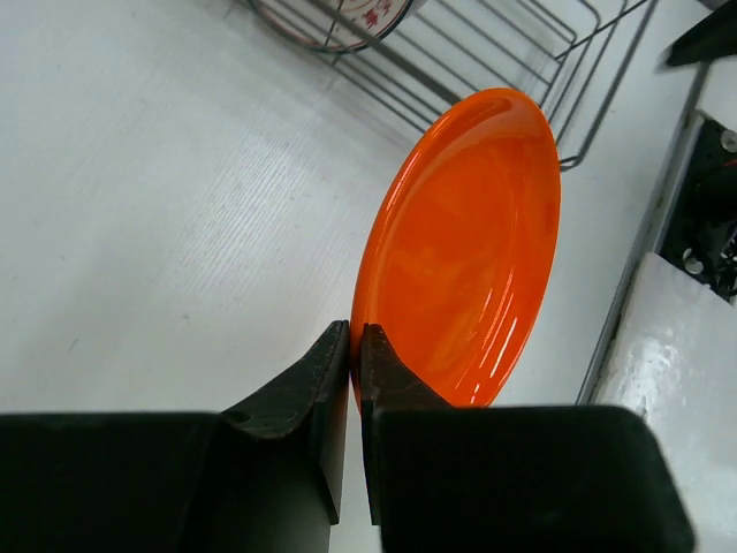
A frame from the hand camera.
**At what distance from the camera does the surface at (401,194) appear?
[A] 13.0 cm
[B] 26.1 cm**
[A]

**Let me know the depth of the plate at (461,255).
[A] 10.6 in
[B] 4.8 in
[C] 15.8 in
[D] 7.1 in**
[D]

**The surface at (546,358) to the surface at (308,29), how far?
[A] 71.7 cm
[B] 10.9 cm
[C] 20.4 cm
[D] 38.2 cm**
[D]

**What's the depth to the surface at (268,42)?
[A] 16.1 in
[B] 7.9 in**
[A]

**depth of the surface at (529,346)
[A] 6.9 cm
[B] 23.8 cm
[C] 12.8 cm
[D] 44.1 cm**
[D]

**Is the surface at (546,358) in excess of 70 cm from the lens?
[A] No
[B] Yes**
[A]

